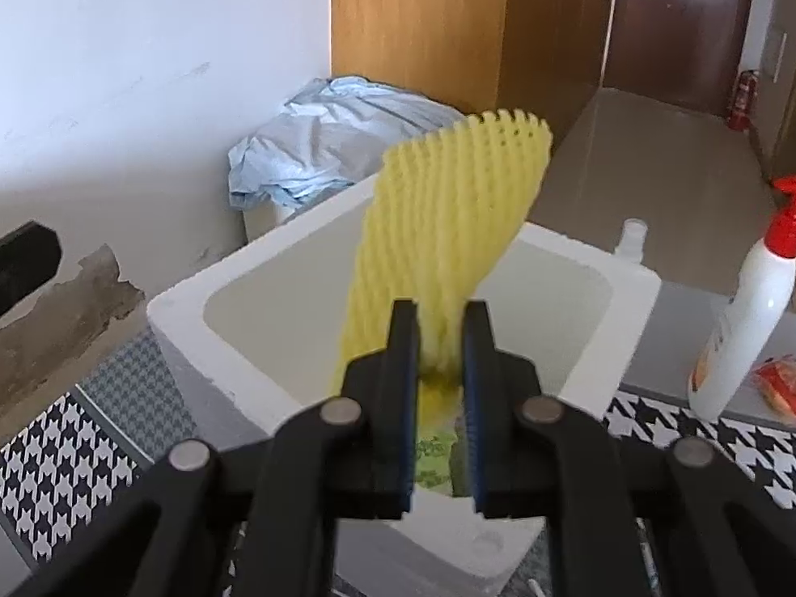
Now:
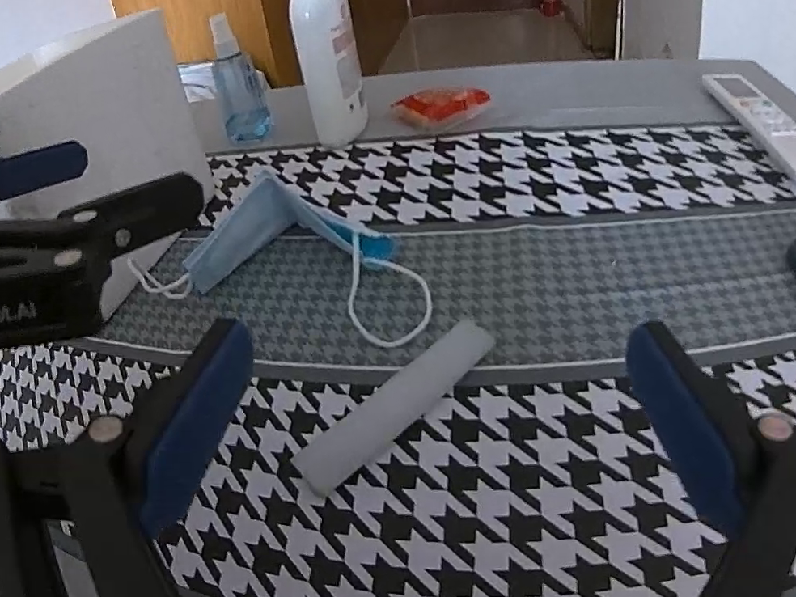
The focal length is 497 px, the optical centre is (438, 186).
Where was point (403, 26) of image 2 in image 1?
[592, 94]
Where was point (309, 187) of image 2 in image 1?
hidden
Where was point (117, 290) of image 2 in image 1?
out of view
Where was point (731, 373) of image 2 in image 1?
out of view
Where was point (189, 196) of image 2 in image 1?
moved
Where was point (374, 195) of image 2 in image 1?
hidden
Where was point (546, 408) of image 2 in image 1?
out of view
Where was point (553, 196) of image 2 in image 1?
out of view
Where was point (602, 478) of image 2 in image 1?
out of view
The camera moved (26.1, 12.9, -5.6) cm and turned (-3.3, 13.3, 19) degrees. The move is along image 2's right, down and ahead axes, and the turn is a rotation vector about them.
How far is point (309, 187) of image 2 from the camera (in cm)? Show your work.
In image 1: hidden, so can't triangulate
Estimated depth: about 37.8 cm
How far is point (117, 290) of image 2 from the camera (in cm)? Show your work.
In image 1: out of view, so can't triangulate
Estimated depth: about 27.4 cm
